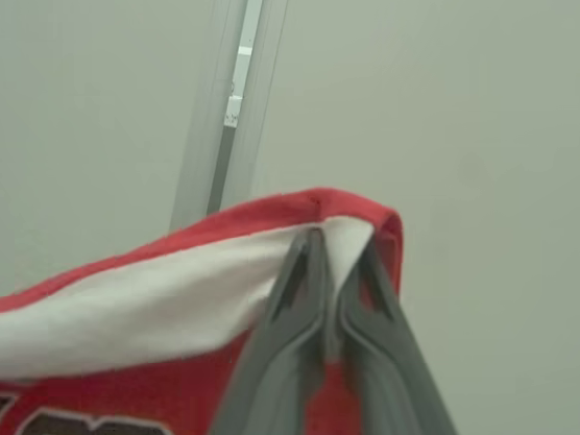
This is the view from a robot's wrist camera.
camera range to the surface at (134, 221)	64.3 cm.
camera range to the vertical post seen at (243, 26)	64.6 cm.
camera range to the surface at (231, 110)	64.6 cm.
camera range to the surface at (68, 250)	64.8 cm.
